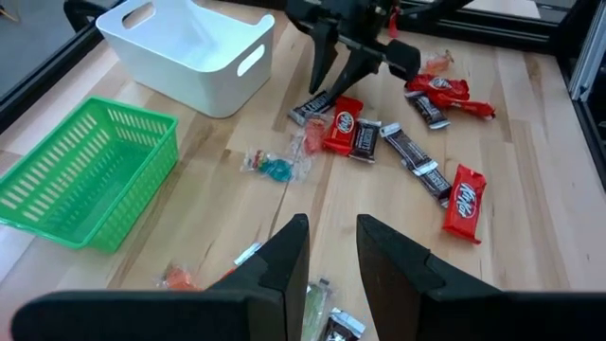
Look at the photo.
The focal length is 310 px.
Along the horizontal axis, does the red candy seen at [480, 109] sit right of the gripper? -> yes
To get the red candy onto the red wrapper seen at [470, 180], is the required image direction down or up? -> down
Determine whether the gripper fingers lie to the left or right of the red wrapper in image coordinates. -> left
